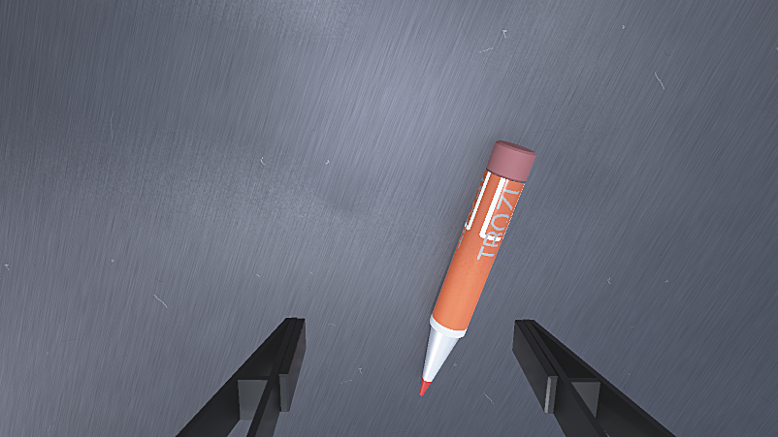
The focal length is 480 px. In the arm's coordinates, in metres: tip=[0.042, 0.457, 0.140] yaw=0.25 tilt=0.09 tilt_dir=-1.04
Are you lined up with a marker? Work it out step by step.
Marker: pixel (476, 251)
Where the gripper would land: (389, 209)
Offset right in the picture ≈ 0.040 m
Offset up in the picture ≈ -0.014 m
Picture right, in the arm's axes = (cos(yaw), sin(yaw)) = (cos(0.25), sin(0.25)) = (0.969, 0.247)
Picture up, in the arm's axes = (-sin(yaw), cos(yaw)) = (-0.247, 0.969)
Move = offset right · picture right + offset up · picture up = 0.040 · (0.969, 0.247) + (-0.014) · (-0.247, 0.969) = (0.042, -0.004) m
Target = tip + move = (0.042, 0.457) + (0.042, -0.004) = (0.084, 0.453) m
Length of the move = √(0.042² + (-0.004)²) = 0.042 m
Lined up (within 0.02 m)? 0.042 ≥ 0.02, so no
